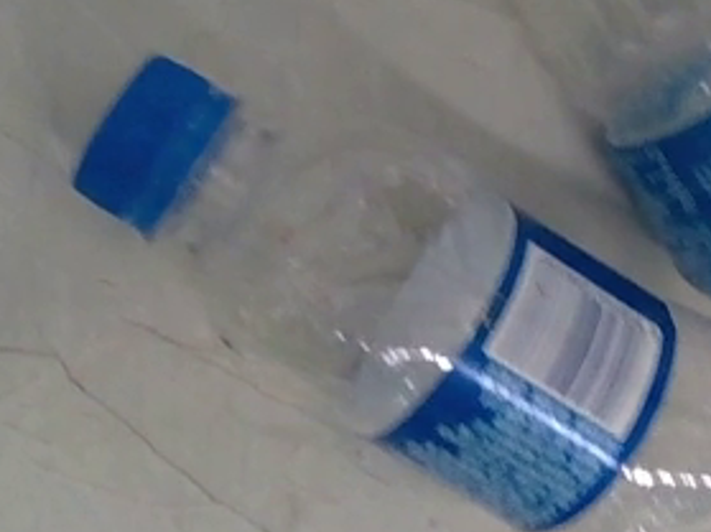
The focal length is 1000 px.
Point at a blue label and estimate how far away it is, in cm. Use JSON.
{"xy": [533, 421], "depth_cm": 18.2}
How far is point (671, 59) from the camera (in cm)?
20.8
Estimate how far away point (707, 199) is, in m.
0.216
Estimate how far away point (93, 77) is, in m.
0.200
